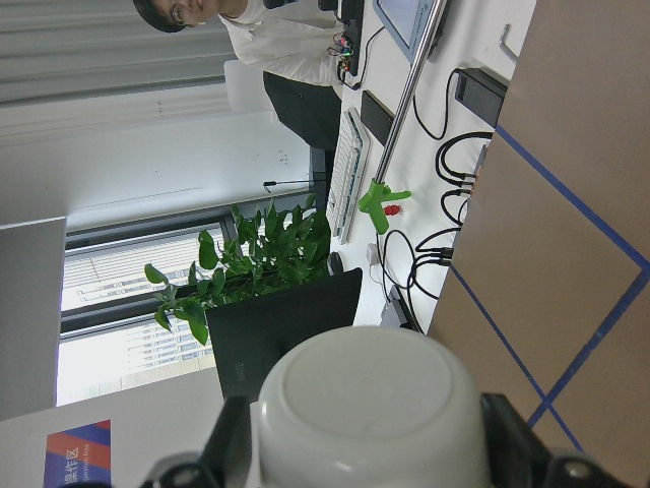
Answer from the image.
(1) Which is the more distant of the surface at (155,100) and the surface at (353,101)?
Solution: surface at (155,100)
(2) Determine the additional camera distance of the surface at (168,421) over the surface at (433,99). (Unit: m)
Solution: 1.561
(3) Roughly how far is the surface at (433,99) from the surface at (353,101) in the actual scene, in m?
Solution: 0.387
